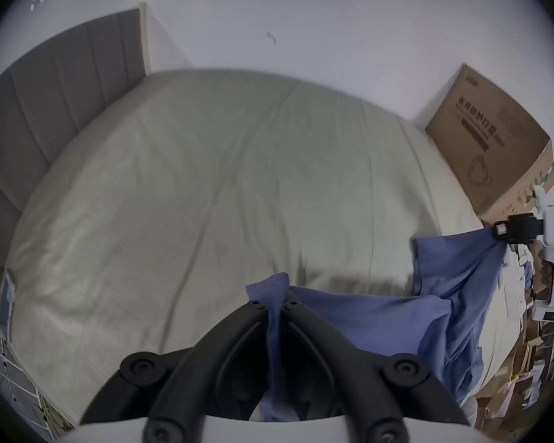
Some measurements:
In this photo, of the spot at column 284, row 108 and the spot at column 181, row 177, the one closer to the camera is the spot at column 181, row 177.
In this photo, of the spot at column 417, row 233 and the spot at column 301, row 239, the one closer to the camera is the spot at column 301, row 239.
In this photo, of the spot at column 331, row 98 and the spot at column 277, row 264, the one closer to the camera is the spot at column 277, row 264.
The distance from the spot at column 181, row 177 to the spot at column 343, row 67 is 80 cm.
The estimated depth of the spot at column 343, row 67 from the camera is 59 cm.
